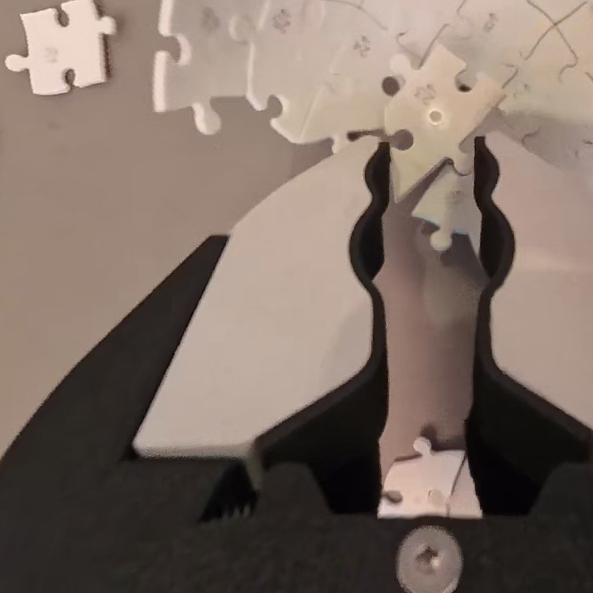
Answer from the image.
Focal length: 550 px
Operator: What distance separates pixel (295, 65) from the camera?
Robot: Approximately 5.0 inches
Operator: hey which is further back, pixel (303, 33) or pixel (396, 339)
Robot: Pixel (396, 339)
Operator: how far away is pixel (427, 26) from the camera in this shot
Robot: Approximately 5.1 inches
Operator: What is the depth value of pixel (359, 308)?
Robot: Approximately 3.2 inches
Operator: Find the depth of pixel (516, 2).
Robot: Approximately 4.7 inches
Operator: For this image, is pixel (65, 300) less than 4.3 inches away from the camera? Answer yes or no.
Robot: No
